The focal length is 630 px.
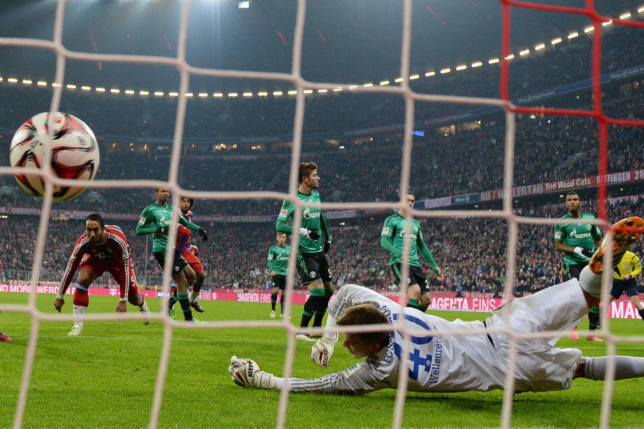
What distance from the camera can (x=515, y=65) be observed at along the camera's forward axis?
110 feet

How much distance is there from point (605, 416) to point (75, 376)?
11.7 feet

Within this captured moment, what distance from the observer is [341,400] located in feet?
13.0

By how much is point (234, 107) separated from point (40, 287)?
20.4m

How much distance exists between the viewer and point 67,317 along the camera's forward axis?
2.15 metres

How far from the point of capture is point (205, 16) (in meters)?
35.3

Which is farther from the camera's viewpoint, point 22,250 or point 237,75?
point 22,250

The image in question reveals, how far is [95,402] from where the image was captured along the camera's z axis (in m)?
3.63

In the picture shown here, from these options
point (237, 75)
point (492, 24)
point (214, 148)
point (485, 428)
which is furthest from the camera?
point (214, 148)

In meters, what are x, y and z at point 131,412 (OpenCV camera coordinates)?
(-1.04, 1.08, 3.40)

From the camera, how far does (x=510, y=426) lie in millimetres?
3298

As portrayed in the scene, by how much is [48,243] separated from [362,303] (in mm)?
35037

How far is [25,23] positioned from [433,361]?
37.1 meters

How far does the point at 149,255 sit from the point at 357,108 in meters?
15.4

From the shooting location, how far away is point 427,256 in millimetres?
8417

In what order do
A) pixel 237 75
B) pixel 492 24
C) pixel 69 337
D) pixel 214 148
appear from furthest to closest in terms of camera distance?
pixel 214 148, pixel 492 24, pixel 69 337, pixel 237 75

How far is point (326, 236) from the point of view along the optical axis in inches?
305

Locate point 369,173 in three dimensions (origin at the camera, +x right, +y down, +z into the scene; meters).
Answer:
(2.74, -2.38, 36.87)

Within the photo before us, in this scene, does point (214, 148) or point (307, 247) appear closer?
point (307, 247)

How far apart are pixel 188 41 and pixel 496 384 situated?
36.2 metres

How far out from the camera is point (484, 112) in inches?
1310

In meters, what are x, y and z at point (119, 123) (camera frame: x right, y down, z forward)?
(-13.45, -6.02, 41.56)

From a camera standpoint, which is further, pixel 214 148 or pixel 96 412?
pixel 214 148
